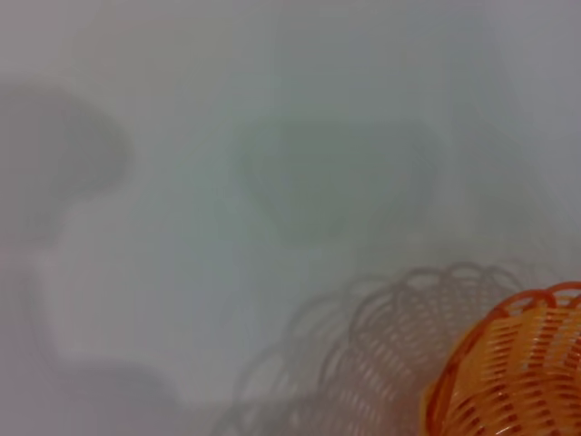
Quick one: depth of pixel (285, 26)? (Unit: cm)
Answer:
That's 25.7 cm.
From where this photo was taken, how far away is pixel (226, 278)? (Unit: cm)
Answer:
It's 22.2 cm away.
What is the distance between the camera and pixel (19, 32)? (Unit: cm)
Answer:
20.8 cm, roughly.
Tell me the distance between the camera and pixel (60, 149). (Unit: cm)
Answer:
Close to 20.4 cm.
Tell me how far into the scene pixel (91, 326) sits, measured from the camera. (Unit: cm)
Answer:
Pixel (91, 326) sits about 19.6 cm away.
Find the distance between pixel (314, 168) and the camera. (Unit: cm)
Answer:
24.7 cm or so.
